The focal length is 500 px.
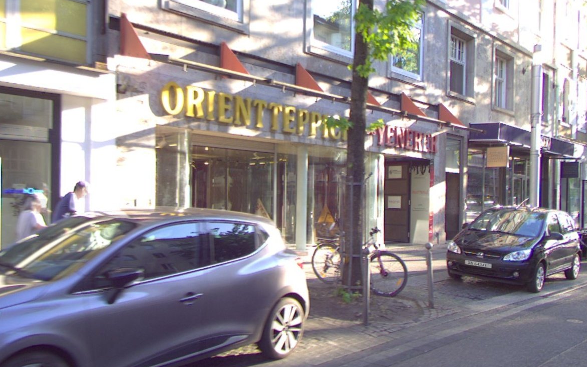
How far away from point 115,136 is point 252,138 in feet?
13.3

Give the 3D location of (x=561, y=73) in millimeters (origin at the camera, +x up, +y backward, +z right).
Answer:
(5114, -26056, 12815)

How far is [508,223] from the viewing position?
11.6m

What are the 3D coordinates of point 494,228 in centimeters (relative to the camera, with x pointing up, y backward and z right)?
(-86, -1026, 388)

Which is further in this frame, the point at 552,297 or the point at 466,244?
the point at 466,244

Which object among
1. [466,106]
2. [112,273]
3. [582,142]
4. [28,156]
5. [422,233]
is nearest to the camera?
[112,273]

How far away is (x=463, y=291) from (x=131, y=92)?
6.73m

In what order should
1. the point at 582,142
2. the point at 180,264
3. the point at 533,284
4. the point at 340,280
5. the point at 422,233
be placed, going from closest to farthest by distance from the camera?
the point at 180,264 < the point at 340,280 < the point at 533,284 < the point at 422,233 < the point at 582,142

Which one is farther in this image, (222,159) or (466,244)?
(222,159)

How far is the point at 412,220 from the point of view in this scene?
1731cm

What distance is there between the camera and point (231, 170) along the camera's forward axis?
59.5ft

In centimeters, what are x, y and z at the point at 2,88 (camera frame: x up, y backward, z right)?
(144, -735, -455)

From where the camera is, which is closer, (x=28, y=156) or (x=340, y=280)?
(x=340, y=280)

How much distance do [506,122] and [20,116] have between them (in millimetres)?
15676

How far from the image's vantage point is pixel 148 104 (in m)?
9.16

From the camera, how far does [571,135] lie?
26.1 meters

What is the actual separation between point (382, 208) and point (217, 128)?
916 cm

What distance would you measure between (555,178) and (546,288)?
1756 cm

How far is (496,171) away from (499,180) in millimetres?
386

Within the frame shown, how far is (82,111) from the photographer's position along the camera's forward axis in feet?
27.1

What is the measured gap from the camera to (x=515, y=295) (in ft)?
29.2

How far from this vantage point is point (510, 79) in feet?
72.1

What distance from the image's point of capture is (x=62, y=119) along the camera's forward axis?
8.01m
